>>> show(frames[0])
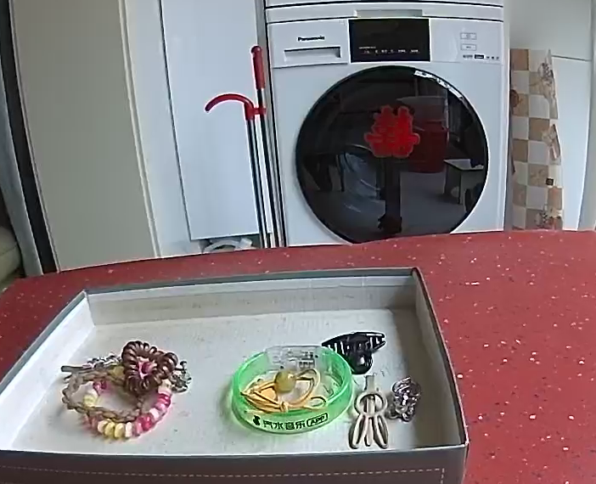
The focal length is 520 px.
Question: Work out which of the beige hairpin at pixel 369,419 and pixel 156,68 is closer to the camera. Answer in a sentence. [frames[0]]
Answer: Checking the beige hairpin at pixel 369,419 against pixel 156,68, the one with less depth is the beige hairpin at pixel 369,419.

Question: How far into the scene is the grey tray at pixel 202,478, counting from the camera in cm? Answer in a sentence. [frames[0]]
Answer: The photo places the grey tray at pixel 202,478 at a depth of 23.1 cm.

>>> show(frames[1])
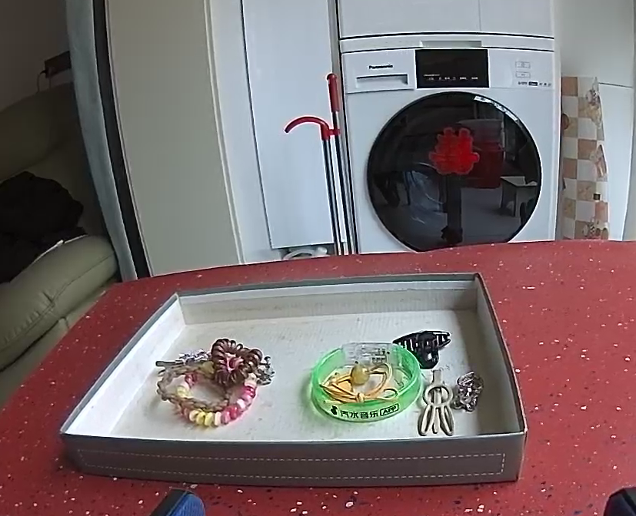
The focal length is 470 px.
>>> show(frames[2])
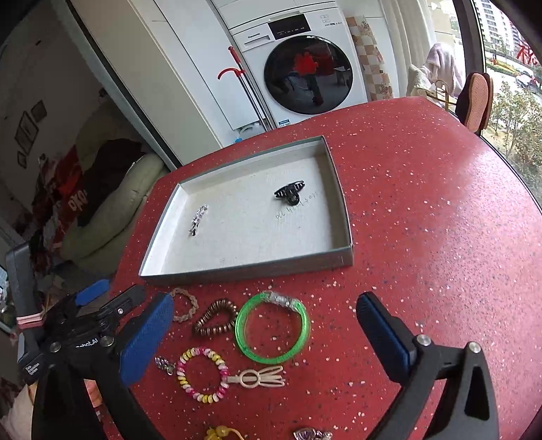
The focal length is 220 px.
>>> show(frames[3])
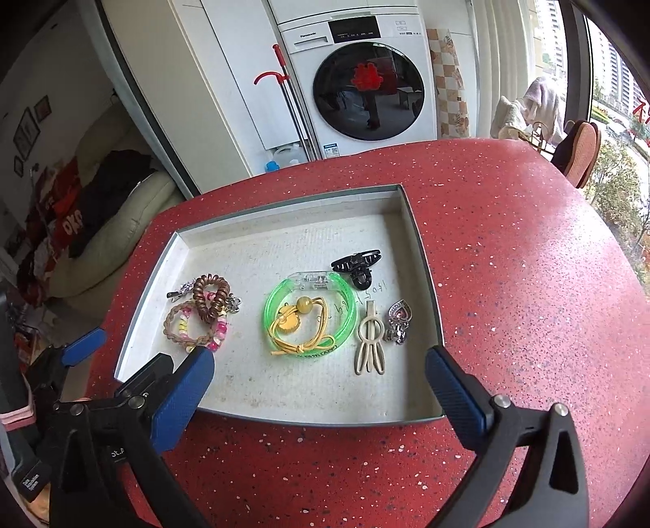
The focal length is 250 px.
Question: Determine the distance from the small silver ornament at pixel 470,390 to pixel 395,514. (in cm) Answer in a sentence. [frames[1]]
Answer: The 3D distance between the small silver ornament at pixel 470,390 and pixel 395,514 comes to 10.5 cm.

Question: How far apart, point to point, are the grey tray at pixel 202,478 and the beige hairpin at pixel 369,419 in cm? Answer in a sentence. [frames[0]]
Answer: Measured point to point, the grey tray at pixel 202,478 and the beige hairpin at pixel 369,419 are 10.4 cm apart.

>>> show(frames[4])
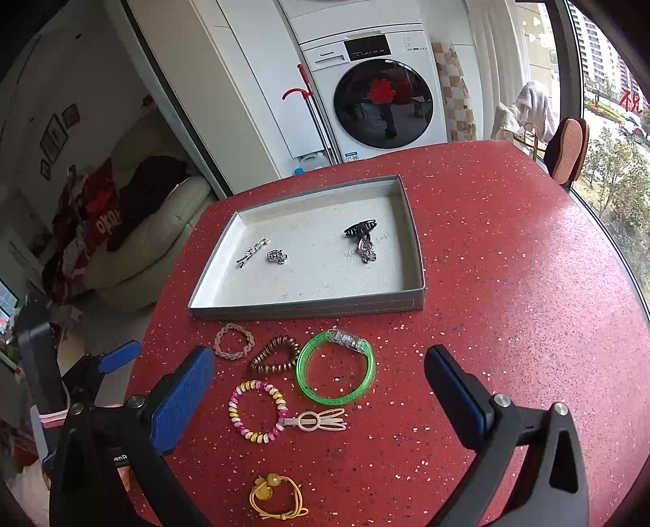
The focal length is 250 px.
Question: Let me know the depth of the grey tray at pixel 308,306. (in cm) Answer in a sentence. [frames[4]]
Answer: The z-distance from the camera to the grey tray at pixel 308,306 is 25.1 cm.

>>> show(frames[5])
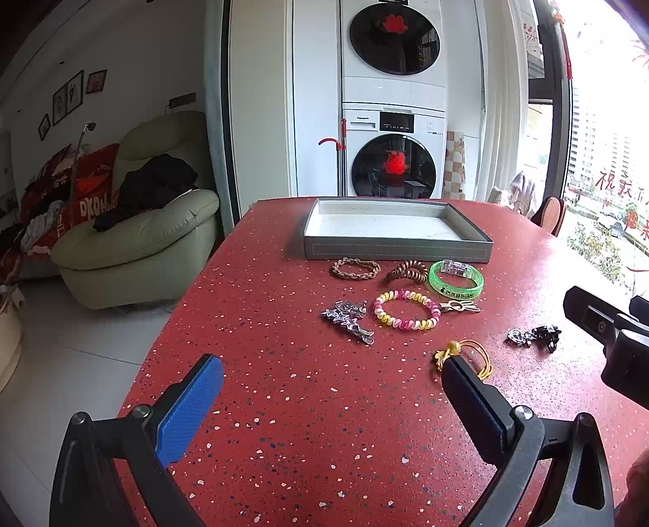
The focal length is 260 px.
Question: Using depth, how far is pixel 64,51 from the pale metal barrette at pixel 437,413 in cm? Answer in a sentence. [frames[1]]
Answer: The distance from pixel 64,51 to the pale metal barrette at pixel 437,413 is 221.2 cm.

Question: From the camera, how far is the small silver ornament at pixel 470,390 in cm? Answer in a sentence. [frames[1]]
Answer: The distance between the lens and the small silver ornament at pixel 470,390 is 28.7 cm.

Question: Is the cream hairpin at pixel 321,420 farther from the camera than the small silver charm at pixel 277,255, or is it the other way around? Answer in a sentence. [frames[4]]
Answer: Between the cream hairpin at pixel 321,420 and the small silver charm at pixel 277,255, the more distant from the lens is the small silver charm.

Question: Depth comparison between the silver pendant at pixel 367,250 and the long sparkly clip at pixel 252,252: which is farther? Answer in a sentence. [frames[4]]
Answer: Of the silver pendant at pixel 367,250 and the long sparkly clip at pixel 252,252, the one sitting further away is the long sparkly clip.

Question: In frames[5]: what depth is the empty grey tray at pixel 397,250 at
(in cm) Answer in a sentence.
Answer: The photo places the empty grey tray at pixel 397,250 at a depth of 35.7 cm.

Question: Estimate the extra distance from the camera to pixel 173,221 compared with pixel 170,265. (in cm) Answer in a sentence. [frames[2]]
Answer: Measured from the camera, pixel 173,221 sits behind pixel 170,265 by 6.0 cm.

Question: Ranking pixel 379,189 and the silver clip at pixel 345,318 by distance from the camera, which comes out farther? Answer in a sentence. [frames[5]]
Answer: Of pixel 379,189 and the silver clip at pixel 345,318, the one with the larger depth is pixel 379,189.

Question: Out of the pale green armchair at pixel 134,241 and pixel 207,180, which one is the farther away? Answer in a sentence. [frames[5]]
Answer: Of the pale green armchair at pixel 134,241 and pixel 207,180, the one farther from the camera is pixel 207,180.

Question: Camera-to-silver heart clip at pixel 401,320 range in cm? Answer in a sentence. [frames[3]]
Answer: The camera is separated from the silver heart clip at pixel 401,320 by 17.4 cm.

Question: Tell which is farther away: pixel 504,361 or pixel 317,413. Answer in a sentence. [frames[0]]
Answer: Of pixel 504,361 and pixel 317,413, the one with the larger depth is pixel 504,361.

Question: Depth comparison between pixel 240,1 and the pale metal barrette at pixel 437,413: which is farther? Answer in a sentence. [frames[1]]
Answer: Of pixel 240,1 and the pale metal barrette at pixel 437,413, the one sitting further away is pixel 240,1.

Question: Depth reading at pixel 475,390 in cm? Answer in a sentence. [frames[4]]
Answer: Measured from the camera, pixel 475,390 is 6.9 cm away.

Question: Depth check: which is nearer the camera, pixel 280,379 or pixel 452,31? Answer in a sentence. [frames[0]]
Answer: Comparing pixel 280,379 and pixel 452,31, the smaller distance from the camera belongs to pixel 280,379.

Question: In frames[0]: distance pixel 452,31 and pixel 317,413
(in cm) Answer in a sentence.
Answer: The direct distance between pixel 452,31 and pixel 317,413 works out to 117.8 cm.

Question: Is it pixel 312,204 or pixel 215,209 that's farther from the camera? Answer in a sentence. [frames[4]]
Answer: Of pixel 312,204 and pixel 215,209, the one with the larger depth is pixel 215,209.

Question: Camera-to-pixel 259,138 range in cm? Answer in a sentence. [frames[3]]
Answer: The depth at pixel 259,138 is 107.3 cm.

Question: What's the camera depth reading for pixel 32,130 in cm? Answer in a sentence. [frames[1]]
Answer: The distance between the lens and pixel 32,130 is 139.4 cm.

